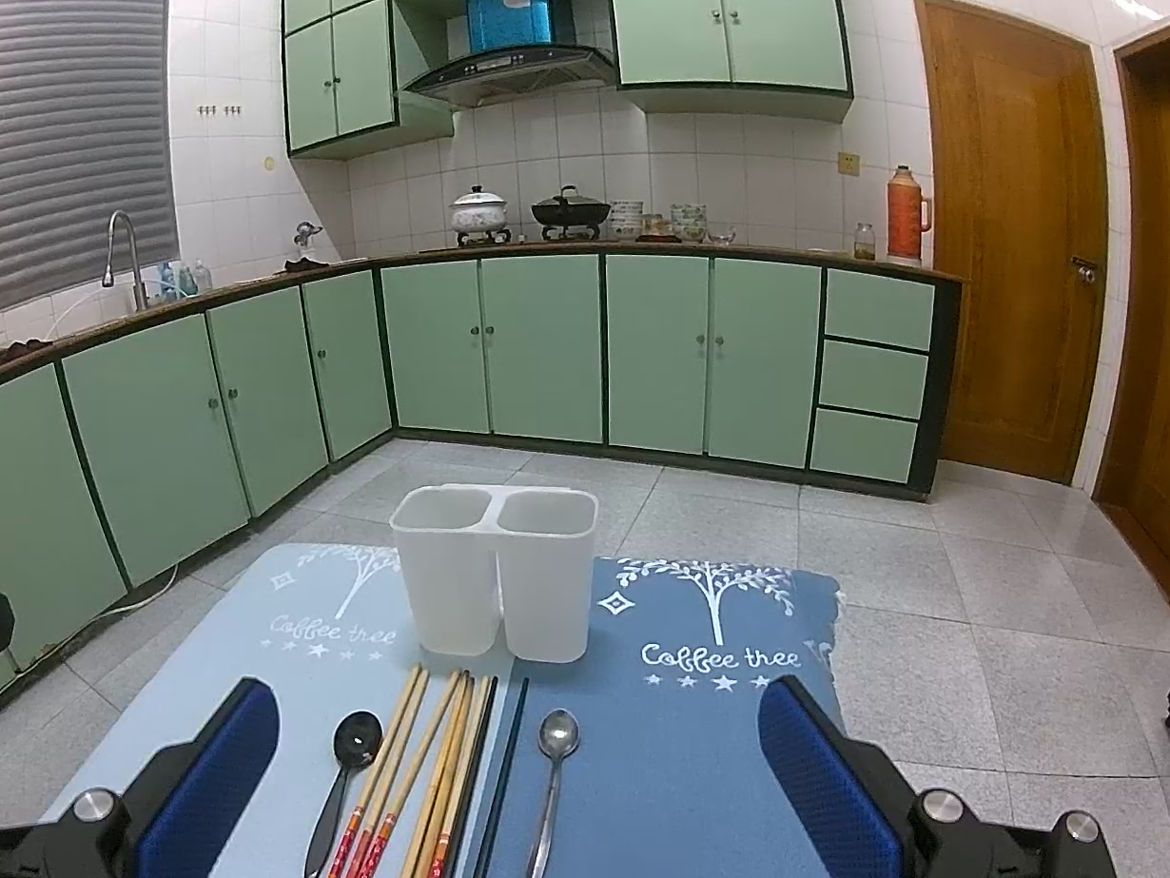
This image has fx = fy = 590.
With fingers that open to 2.4 inches, is the white two-compartment holder located at <488, 555> too wide for the gripper to close around it? Yes or no? Yes
Against the white two-compartment holder located at <488, 555>, is the metal spoon located at <556, 731> down or up in the picture? Down
